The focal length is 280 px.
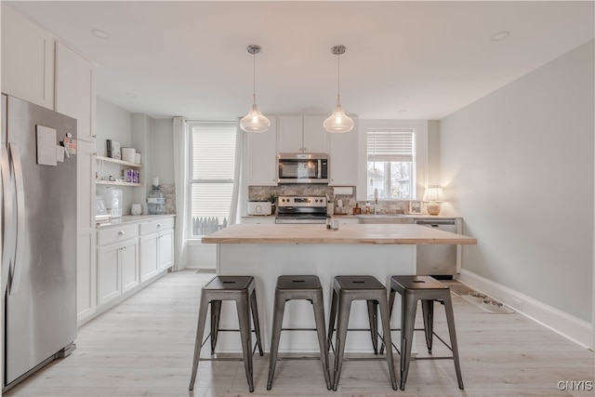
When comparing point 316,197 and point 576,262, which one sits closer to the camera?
point 576,262

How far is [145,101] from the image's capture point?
3686 mm

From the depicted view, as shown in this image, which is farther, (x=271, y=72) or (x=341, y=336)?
(x=271, y=72)

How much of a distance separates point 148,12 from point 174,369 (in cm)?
245

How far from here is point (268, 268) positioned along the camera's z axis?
2051 millimetres

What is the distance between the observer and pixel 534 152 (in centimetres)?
271

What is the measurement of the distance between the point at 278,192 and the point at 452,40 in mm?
2975

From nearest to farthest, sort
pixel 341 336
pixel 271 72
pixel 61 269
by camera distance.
pixel 341 336, pixel 61 269, pixel 271 72

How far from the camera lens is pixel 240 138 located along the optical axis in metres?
4.38

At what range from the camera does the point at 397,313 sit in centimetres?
206

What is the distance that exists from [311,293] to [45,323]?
5.87 ft

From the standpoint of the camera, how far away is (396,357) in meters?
2.04

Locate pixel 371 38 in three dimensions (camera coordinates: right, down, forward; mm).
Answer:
(581, -1256, 2197)

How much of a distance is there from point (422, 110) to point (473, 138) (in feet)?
2.55

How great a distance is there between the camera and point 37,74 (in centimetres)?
205

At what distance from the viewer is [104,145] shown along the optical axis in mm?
3662

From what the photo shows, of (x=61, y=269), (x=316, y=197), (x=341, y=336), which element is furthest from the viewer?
(x=316, y=197)

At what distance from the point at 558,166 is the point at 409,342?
2.12m

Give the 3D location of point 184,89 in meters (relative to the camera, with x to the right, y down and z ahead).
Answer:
(-1.31, -1.27, 3.26)

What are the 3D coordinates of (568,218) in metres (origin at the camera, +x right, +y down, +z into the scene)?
(2.30, 0.17, 2.37)

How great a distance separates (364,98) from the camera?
11.5 feet

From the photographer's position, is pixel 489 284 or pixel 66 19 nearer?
pixel 66 19

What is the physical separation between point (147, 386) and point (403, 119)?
453 cm
